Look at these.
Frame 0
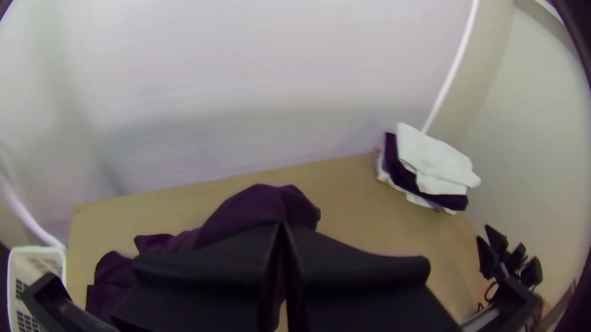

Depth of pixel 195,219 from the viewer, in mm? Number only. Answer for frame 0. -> 450
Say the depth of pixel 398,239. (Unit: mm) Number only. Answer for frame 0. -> 469
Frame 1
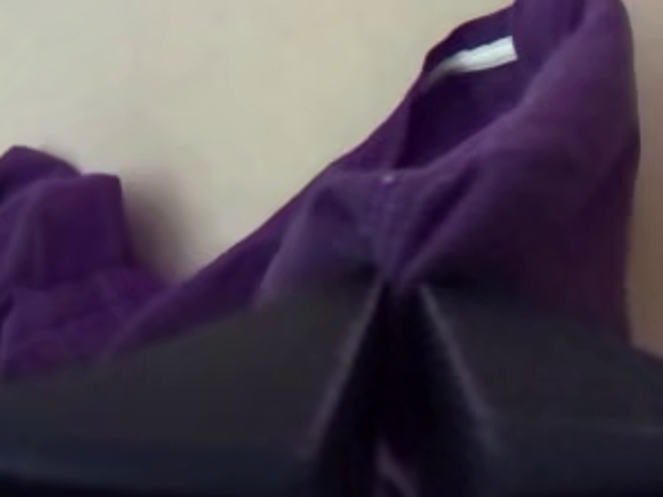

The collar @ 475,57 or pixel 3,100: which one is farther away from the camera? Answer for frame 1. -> pixel 3,100
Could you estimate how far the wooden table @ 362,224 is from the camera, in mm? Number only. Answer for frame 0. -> 496
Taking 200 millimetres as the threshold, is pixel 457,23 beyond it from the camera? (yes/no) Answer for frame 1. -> Yes.
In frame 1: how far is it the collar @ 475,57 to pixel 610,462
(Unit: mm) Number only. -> 255
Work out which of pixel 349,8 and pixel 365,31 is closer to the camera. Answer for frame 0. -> pixel 349,8
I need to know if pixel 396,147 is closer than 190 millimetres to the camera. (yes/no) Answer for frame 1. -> No.
